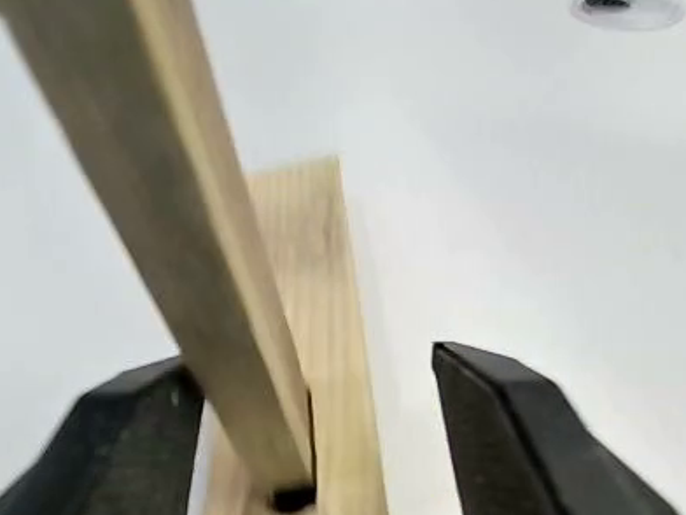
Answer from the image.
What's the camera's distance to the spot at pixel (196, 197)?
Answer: I'd estimate 2.4 inches.
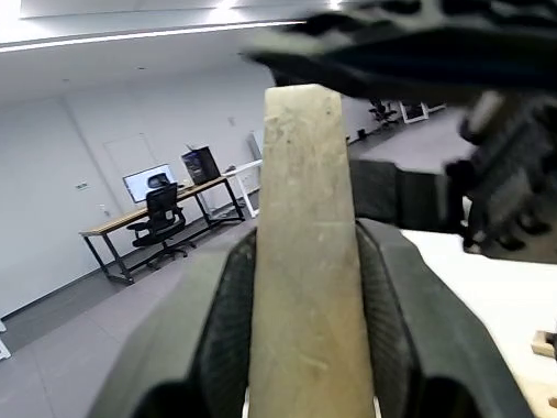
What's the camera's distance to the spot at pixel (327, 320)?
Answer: I'd estimate 3.0 inches.
